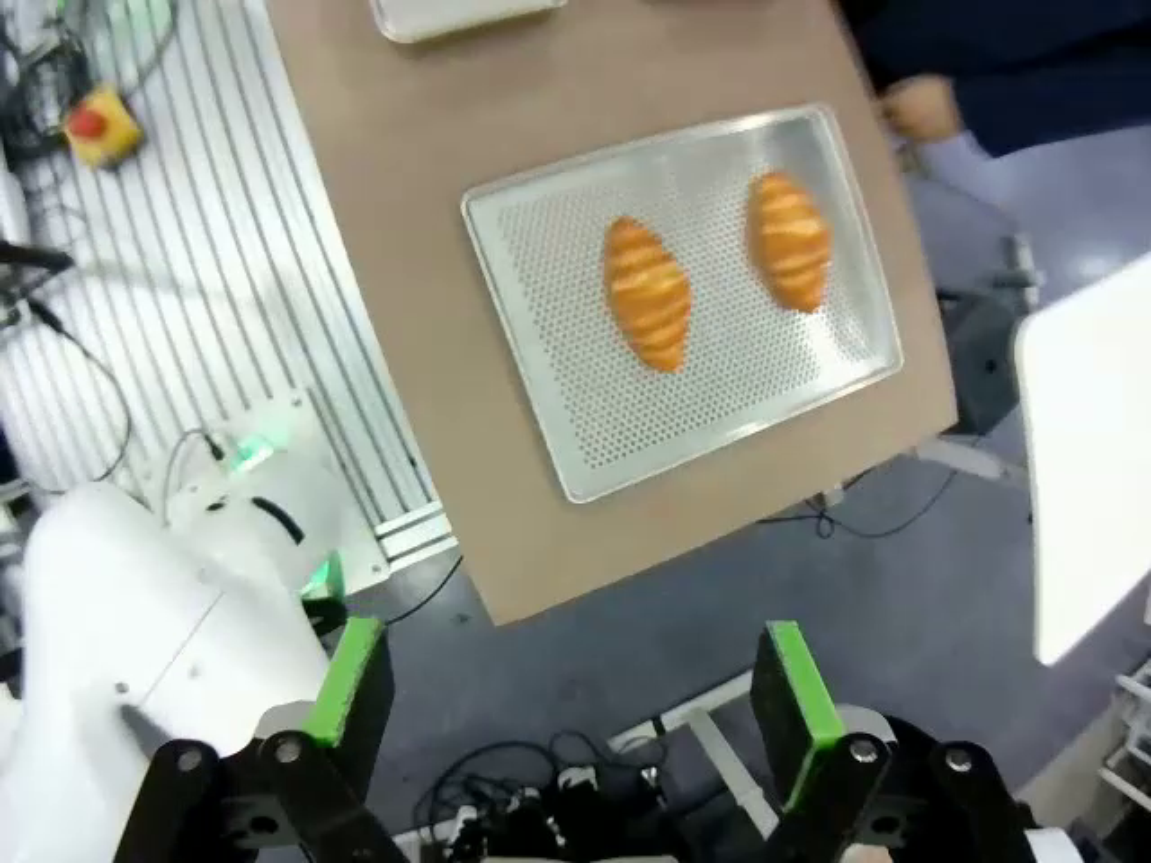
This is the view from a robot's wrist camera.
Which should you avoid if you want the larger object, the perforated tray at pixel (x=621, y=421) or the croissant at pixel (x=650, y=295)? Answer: the croissant
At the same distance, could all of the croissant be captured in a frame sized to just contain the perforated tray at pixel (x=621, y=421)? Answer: yes
